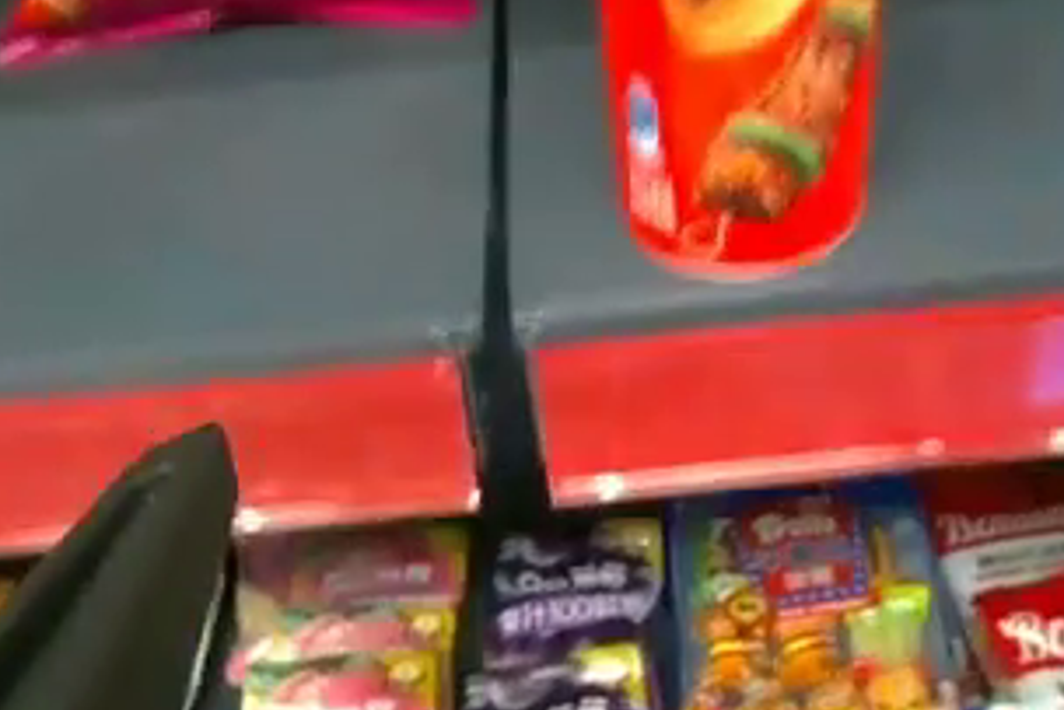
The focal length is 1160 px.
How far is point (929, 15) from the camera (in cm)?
36.6
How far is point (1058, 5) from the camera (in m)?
0.364
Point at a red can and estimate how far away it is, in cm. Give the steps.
Location: (733, 50)
Endpoints: (610, 75), (873, 75)
Size in the image = 873 - 610 = 263 px
Physical size ≈ 5.9 cm
Distance = focal length * physical size / size in the image = 1160 * 5.9 / 263 = 26.0 cm
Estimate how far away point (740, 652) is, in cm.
65.0
